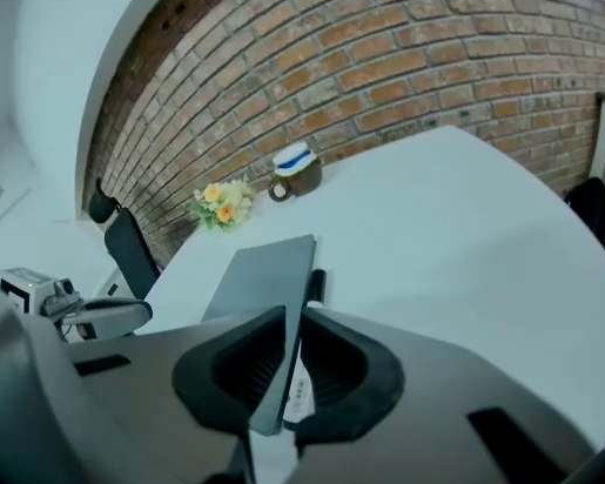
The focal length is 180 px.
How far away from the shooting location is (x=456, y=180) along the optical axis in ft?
0.631

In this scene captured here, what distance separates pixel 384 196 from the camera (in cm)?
24.3

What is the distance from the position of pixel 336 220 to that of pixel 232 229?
10.47 inches

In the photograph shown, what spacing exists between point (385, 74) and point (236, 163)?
1.744 ft

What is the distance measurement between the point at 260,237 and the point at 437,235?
272 millimetres

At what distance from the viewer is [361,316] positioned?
0.154m

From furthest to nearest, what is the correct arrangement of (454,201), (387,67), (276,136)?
(276,136) > (387,67) > (454,201)

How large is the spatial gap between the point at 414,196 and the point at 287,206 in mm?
236

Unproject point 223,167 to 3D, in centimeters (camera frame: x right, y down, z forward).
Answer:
(-29.0, -27.0, 58.4)

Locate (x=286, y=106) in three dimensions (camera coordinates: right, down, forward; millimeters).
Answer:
(-44, -372, 407)

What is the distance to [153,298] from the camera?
0.358m

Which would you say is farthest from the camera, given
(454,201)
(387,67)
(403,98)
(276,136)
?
(276,136)

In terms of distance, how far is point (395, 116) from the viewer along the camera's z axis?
1.237ft

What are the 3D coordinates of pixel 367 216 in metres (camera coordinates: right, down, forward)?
(0.089, -0.034, 0.234)

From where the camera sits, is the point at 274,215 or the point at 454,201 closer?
the point at 454,201

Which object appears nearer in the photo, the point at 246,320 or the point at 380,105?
the point at 246,320

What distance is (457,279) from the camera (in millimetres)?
128

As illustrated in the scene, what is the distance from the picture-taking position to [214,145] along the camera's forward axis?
20.64 inches

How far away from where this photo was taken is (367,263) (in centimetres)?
18.8

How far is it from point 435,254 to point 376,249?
0.062m

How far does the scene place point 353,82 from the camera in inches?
13.24

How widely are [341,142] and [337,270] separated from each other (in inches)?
16.41

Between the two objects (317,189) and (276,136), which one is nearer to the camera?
(317,189)
